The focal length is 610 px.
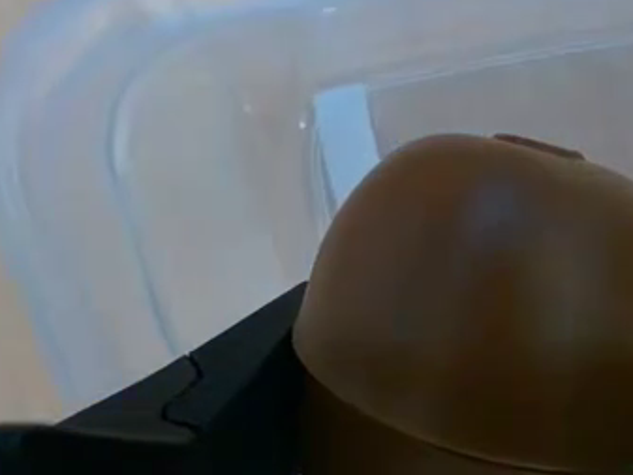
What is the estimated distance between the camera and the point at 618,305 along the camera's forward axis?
0.07 meters

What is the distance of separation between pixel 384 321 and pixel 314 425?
18mm

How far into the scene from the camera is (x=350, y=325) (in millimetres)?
77

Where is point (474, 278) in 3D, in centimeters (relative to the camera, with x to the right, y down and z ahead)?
(1.9, 0.5, 7.1)

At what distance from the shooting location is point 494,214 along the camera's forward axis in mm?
72

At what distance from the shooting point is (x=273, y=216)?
5.78 inches

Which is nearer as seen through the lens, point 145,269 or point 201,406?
point 201,406

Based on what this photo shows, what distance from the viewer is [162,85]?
0.14 m

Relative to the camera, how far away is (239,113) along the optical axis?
13.9 centimetres

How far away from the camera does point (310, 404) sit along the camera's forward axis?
8.2cm

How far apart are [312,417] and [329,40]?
3.23 inches

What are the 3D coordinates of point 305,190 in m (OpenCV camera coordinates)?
(-0.002, -0.011, 0.143)

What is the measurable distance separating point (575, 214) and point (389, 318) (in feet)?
0.09

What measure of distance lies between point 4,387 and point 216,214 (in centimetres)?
8.0

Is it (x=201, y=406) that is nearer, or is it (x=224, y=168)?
(x=201, y=406)

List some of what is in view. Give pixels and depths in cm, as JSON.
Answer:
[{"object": "brown kiwi", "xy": [487, 320], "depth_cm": 7.0}]

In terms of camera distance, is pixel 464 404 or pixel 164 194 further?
pixel 164 194

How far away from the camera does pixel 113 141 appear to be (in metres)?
0.15
